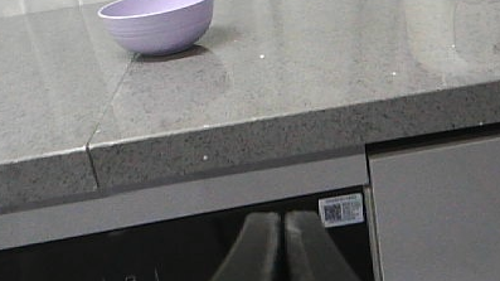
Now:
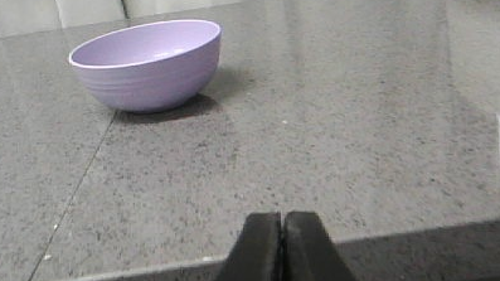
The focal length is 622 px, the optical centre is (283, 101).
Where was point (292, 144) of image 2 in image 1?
[266, 68]
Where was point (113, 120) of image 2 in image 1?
[133, 61]
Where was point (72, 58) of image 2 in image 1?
[101, 13]
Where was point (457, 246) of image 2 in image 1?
[372, 117]
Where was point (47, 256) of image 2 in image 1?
[98, 130]
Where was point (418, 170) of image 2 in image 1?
[352, 77]
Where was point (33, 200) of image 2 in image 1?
[81, 106]
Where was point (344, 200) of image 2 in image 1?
[299, 94]
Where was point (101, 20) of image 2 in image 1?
out of view
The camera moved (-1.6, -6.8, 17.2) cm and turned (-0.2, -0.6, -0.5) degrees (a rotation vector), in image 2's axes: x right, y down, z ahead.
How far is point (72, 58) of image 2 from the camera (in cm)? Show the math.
Same point in image 1: (101, 13)
Lens distortion: small
Without the rotation = (101, 13) rotated by (0.2, 0.6, 0.5) degrees = (109, 9)
Shift in y = 9 − 58 = -49 px
Pixels from centre = 9 − 101 = -92 px
Depth = (focal length × move down − pixels from centre × move ahead) ÷ shift = (622 × (-6.8) − (-92) × 17.2) ÷ (-49) = (-4229.6 − (-1582.4)) ÷ (-49) = -2647.2 ÷ (-49) = 54.0 cm
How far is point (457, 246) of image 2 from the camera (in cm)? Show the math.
Same point in image 1: (372, 117)
Lens distortion: small
Without the rotation = (372, 117) rotated by (0.2, 0.6, 0.5) degrees = (379, 116)
Shift in y = 116 − 246 = -130 px
Pixels from centre = 116 − 101 = 15 px
Depth = (focal length × move down − pixels from centre × move ahead) ÷ shift = (622 × (-6.8) − 15 × 17.2) ÷ (-130) = (-4229.6 − 258) ÷ (-130) = -4487.6 ÷ (-130) = 34.5 cm
